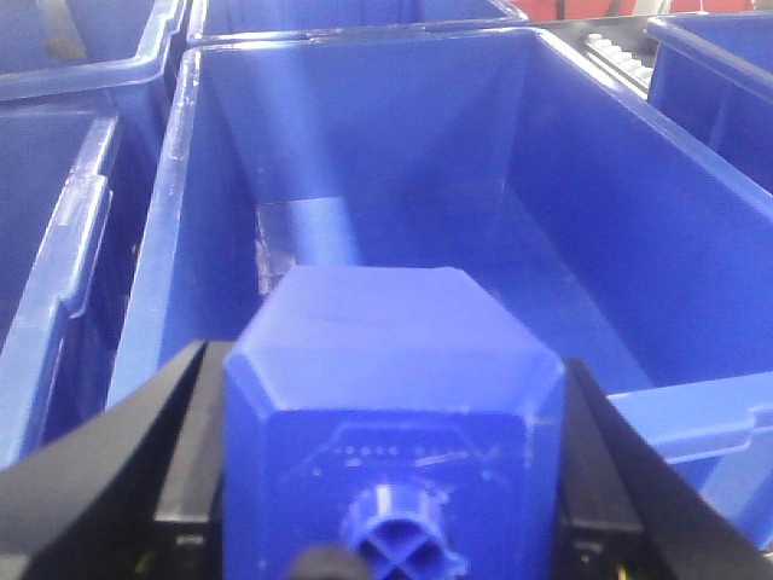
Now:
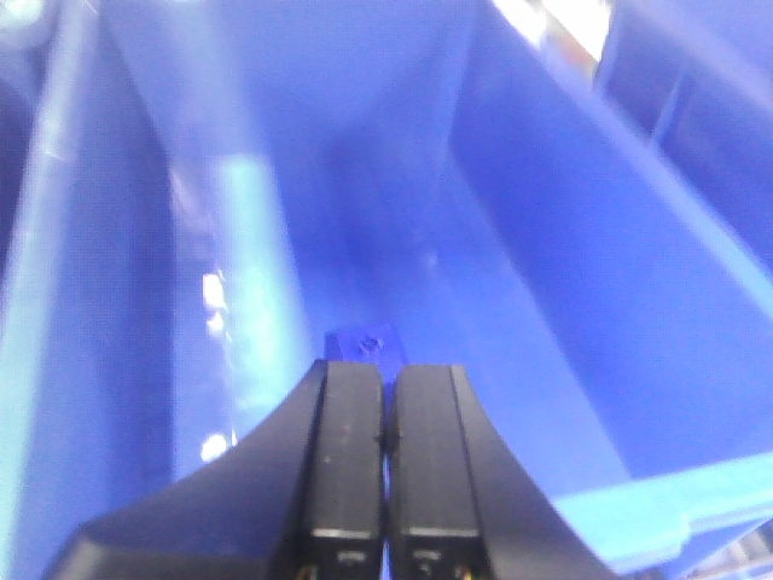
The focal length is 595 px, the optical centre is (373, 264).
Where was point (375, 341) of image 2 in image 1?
hidden
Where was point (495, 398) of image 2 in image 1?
hidden
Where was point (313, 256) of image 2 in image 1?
hidden
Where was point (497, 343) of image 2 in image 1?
[565, 346]
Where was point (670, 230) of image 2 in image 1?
[726, 209]
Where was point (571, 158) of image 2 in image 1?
[627, 164]
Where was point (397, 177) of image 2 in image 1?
[461, 206]
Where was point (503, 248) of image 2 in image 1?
[566, 263]
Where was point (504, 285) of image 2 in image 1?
[569, 296]
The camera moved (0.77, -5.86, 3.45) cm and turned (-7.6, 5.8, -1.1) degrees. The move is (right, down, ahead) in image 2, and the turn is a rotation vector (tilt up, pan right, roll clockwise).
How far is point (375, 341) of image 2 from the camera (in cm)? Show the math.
Match in image 1: hidden, so can't triangulate
Depth by eye ≈ 36.1 cm
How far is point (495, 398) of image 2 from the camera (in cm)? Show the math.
Match in image 1: hidden, so can't triangulate
Depth by eye ≈ 43.3 cm
